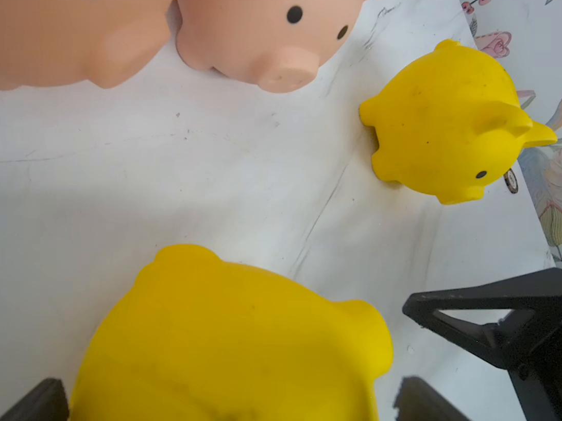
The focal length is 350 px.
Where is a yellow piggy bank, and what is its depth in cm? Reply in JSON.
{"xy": [449, 119], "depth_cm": 24.8}
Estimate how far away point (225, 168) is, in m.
0.213
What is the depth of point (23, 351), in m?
0.135
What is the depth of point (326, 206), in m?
0.259
